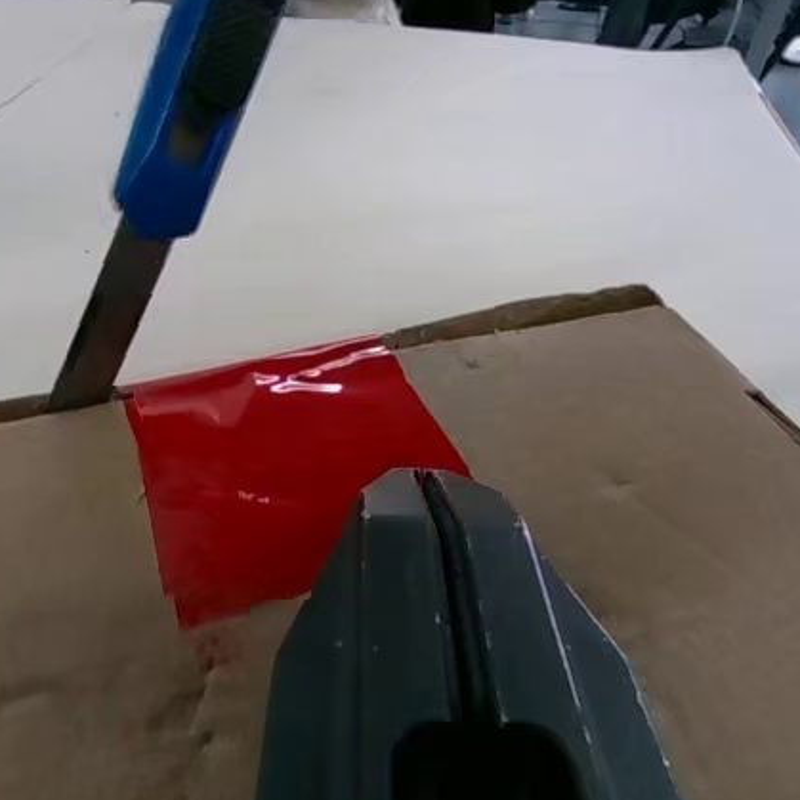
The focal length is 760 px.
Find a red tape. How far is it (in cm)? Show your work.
Position in the image: (260, 451)
Edge pixels: (150, 508), (451, 444)
Size in the image = sqrt((451 - 150)^2 + (508 - 444)^2) = 308 px
True size ≈ 4.6 cm
Depth = focal length * true size / size in the image = 760 * 4.6 / 308 = 11.4 cm
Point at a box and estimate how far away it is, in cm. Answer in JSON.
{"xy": [35, 741], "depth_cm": 8.3}
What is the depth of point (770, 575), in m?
0.102
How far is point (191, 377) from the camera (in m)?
0.128
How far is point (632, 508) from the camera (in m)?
0.110
